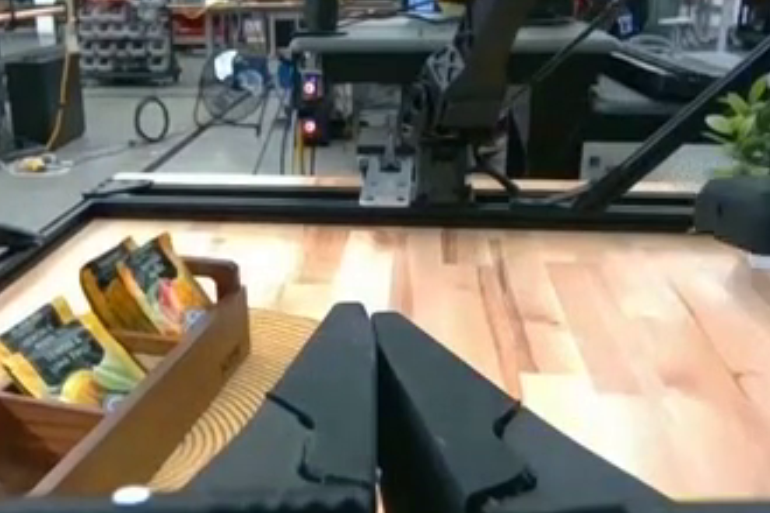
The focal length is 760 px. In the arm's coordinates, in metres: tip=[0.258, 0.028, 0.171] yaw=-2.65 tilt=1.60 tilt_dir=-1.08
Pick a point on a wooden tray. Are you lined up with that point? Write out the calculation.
Wooden tray: pixel (26, 446)
Going straight down, the gripper lands: below the image
Offset right in the image ≈ -0.160 m
Offset up in the image ≈ 0.229 m
Image right, in the arm's axes = (cos(yaw), sin(yaw)) = (cos(-2.65), sin(-2.65)) = (-0.882, -0.472)
Image up, in the arm's axes = (-sin(yaw), cos(yaw)) = (0.472, -0.882)
Move = offset right * image right + offset up * image up = -0.160 * (-0.882, -0.472) + 0.229 * (0.472, -0.882) = (0.249, -0.126) m
Goal = tip + move = (0.258, 0.028) + (0.249, -0.126) = (0.507, -0.098) m
Length of the move = sqrt(0.249^2 + (-0.126)^2) = 0.279 m
Lined up (within 0.02 m)? 0.279 >= 0.02, so no
